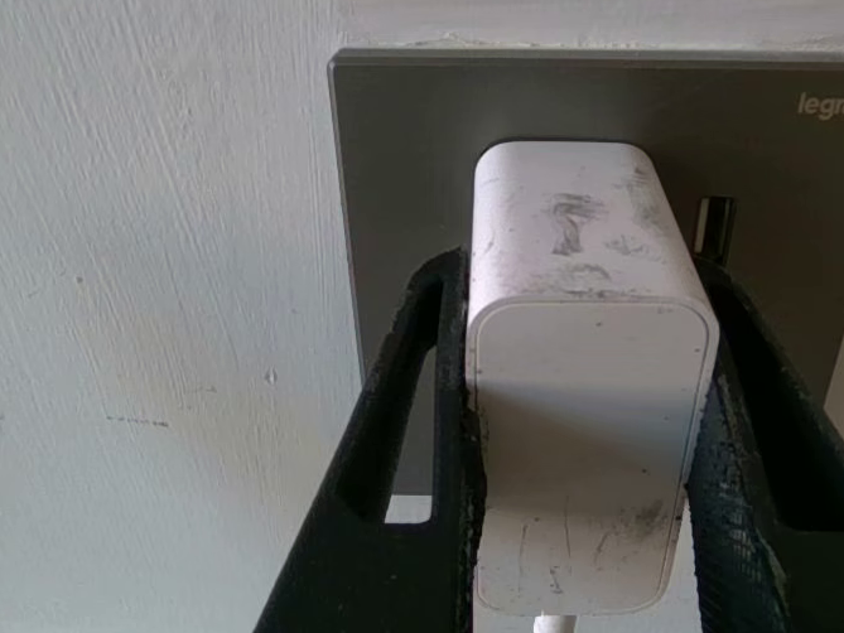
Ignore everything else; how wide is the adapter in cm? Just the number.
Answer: 2.9
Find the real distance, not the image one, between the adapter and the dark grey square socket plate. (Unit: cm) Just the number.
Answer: 4.9
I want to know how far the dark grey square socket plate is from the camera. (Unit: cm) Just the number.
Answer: 12.8
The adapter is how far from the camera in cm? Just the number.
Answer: 9.7
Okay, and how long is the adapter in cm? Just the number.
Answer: 7.1
